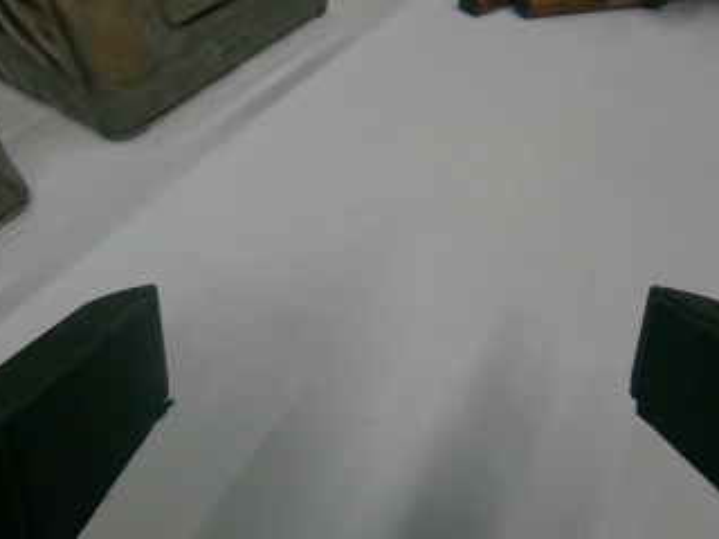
pixel (232, 106) rearward offset from pixel (690, 398) = 13.6cm
pixel (322, 171) z-depth = 19.0cm
pixel (82, 279) range from camera = 15.1cm
real distance pixel (232, 106) to pixel (165, 162) = 4.3cm
distance from camera to pixel (695, 122) = 23.3cm
depth order pixel (165, 162) vs pixel (556, 382) - farther = pixel (165, 162)
